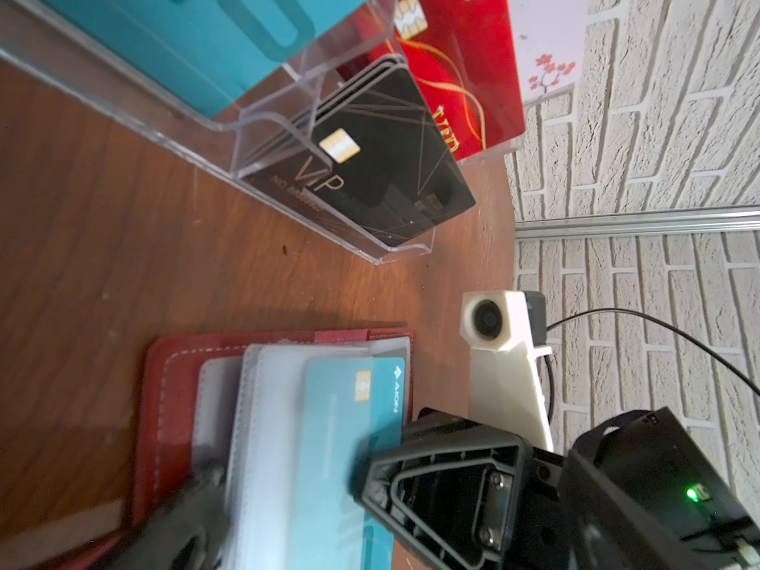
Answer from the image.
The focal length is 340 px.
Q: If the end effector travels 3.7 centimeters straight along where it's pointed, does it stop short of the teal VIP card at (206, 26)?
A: no
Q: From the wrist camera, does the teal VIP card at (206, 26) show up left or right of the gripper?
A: left
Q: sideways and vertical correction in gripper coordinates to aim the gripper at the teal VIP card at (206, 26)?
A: 3.8 centimeters to the left; 10.0 centimeters up
